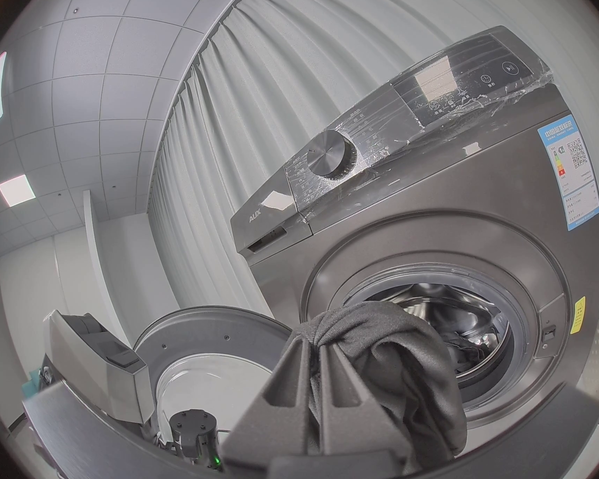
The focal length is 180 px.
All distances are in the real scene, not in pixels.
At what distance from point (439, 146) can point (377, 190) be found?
0.278 ft

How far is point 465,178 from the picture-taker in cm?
13.7

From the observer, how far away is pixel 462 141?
126mm

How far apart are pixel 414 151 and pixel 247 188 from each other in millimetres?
1076

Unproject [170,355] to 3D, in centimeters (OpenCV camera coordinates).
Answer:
(-25.0, 22.0, 26.9)

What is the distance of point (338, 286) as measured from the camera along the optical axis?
28.6cm

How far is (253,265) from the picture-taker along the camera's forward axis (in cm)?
40.4

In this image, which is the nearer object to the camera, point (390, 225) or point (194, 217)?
point (390, 225)

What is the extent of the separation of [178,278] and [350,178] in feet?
10.96

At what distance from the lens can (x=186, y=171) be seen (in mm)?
1678

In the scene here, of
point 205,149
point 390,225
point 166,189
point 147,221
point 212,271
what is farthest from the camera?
point 147,221

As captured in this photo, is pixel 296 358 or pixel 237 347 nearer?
pixel 296 358

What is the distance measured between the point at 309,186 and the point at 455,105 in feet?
0.67

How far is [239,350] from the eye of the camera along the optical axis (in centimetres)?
29.5

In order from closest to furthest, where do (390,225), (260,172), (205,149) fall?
1. (390,225)
2. (260,172)
3. (205,149)

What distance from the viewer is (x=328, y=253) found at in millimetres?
272

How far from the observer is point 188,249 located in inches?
79.54

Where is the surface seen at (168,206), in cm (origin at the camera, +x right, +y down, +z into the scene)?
(-190.7, -48.1, 230.6)

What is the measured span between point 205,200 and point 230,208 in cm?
42.0

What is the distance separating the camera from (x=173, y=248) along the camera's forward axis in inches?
98.65

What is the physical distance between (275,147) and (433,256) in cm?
96.9

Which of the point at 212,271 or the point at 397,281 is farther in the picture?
the point at 212,271

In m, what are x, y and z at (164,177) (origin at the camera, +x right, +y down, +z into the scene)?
(-2.060, -0.934, 2.324)
